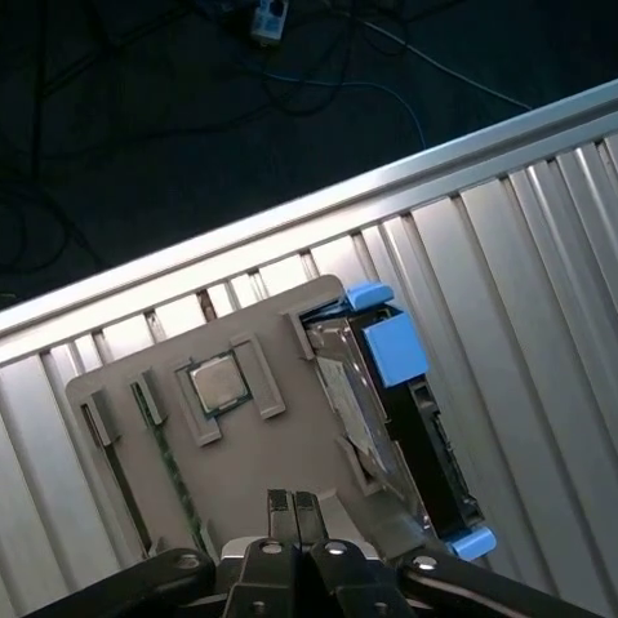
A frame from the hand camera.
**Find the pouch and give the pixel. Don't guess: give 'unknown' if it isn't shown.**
unknown

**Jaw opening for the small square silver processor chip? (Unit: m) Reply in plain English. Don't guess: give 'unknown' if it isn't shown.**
Width-wise, the small square silver processor chip comes in at 0.032 metres.

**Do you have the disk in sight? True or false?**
True

